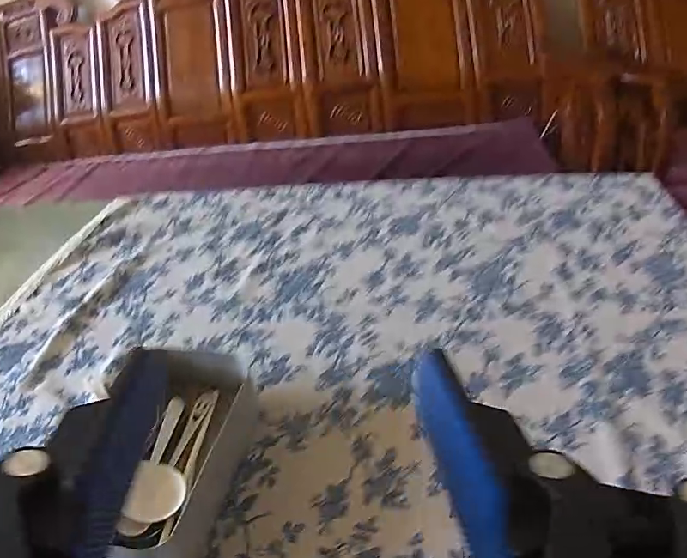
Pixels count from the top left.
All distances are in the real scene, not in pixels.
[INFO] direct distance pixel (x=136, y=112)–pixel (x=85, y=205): 0.7 meters
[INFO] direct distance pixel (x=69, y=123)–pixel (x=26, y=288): 1.2 meters
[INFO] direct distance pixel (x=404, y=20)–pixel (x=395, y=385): 1.2 meters
